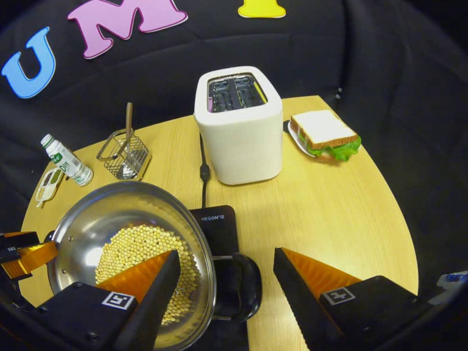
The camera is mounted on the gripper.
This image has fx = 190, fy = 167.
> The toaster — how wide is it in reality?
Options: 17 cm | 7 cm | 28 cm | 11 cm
11 cm
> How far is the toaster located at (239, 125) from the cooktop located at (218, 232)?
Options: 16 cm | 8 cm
16 cm
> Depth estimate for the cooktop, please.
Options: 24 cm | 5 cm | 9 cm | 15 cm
24 cm
